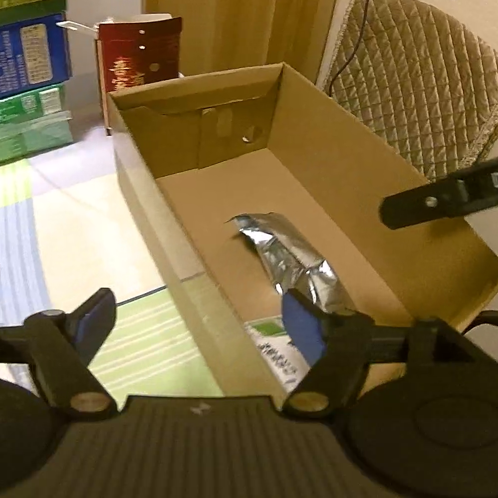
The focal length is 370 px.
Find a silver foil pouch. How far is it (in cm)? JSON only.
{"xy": [300, 258], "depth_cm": 30.6}
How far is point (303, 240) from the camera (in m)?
0.327
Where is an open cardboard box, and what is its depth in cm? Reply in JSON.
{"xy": [333, 120], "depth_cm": 37.1}
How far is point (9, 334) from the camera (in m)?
0.086
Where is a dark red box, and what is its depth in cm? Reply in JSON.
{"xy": [140, 53], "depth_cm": 41.6}
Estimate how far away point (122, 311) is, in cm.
33.2
